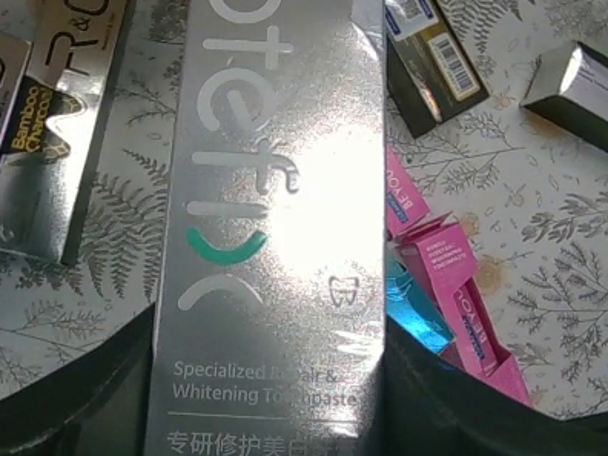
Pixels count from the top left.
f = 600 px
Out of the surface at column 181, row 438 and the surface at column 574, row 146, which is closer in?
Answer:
The surface at column 181, row 438
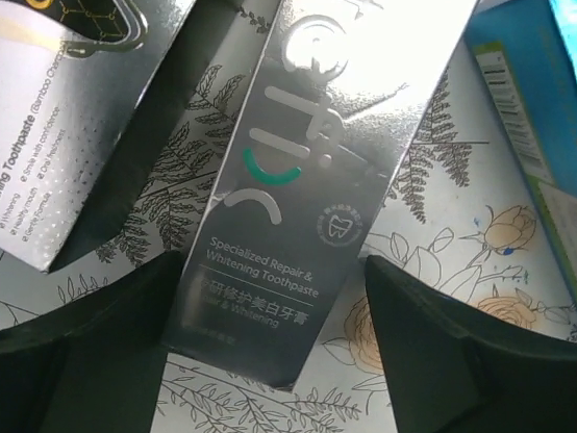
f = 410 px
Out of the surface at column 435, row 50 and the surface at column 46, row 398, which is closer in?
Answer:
The surface at column 46, row 398
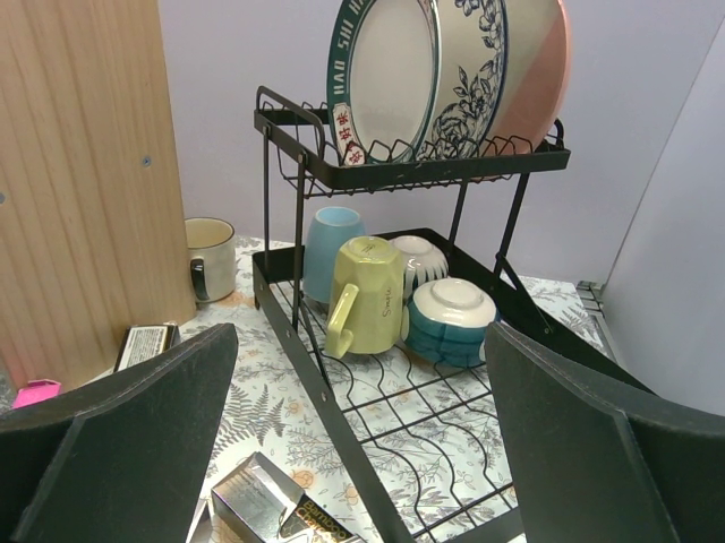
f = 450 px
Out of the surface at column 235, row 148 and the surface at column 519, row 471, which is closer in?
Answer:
The surface at column 519, row 471
